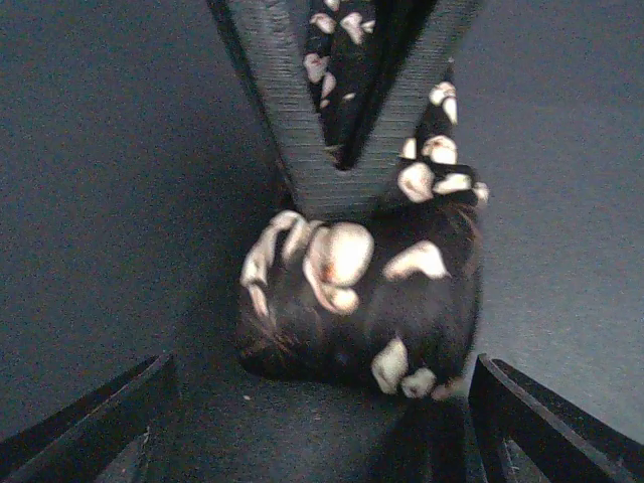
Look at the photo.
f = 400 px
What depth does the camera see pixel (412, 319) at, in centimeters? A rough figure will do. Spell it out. eight centimetres
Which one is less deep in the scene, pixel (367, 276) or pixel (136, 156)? pixel (367, 276)
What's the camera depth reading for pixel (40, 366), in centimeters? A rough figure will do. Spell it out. ten centimetres
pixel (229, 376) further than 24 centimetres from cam no
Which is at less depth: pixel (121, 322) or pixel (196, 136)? pixel (121, 322)
